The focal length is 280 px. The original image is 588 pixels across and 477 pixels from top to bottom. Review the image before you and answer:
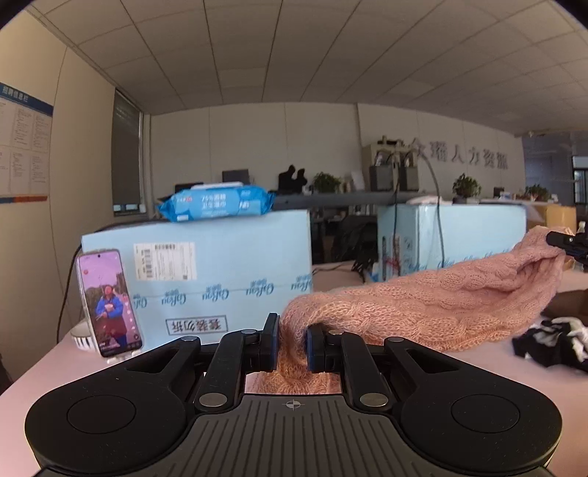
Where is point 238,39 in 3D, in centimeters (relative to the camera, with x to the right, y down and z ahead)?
(-53.0, -204.0, 197.3)

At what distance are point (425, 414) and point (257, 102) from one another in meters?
4.503

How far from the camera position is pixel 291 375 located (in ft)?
0.408

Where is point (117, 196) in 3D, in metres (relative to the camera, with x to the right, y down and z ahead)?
(-2.122, -0.694, 2.745)

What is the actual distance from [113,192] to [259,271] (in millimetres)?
3054

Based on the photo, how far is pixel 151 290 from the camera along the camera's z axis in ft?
1.605

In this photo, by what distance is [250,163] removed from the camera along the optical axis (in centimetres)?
397.1

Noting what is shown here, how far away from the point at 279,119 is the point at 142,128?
2.161 metres

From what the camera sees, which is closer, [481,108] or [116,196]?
[116,196]

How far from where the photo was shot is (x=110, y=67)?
1.849m

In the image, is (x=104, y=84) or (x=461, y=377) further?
(x=104, y=84)

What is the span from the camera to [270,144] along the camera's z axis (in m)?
3.972

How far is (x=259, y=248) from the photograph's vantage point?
19.87 inches

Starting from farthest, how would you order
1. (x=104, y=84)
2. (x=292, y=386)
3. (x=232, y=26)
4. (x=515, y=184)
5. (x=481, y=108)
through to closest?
1. (x=515, y=184)
2. (x=481, y=108)
3. (x=104, y=84)
4. (x=232, y=26)
5. (x=292, y=386)

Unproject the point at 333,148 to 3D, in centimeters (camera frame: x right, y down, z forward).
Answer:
(63.1, -168.8, 411.9)

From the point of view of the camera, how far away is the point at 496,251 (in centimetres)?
59.7

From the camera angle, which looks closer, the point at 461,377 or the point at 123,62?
the point at 461,377

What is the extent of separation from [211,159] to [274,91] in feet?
4.560

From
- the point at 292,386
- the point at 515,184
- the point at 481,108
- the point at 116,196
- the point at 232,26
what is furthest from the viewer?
the point at 515,184

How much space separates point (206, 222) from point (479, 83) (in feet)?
13.408

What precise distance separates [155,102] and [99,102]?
1228mm

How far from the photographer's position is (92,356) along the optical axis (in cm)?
47.2

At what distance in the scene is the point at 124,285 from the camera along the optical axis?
0.367 meters
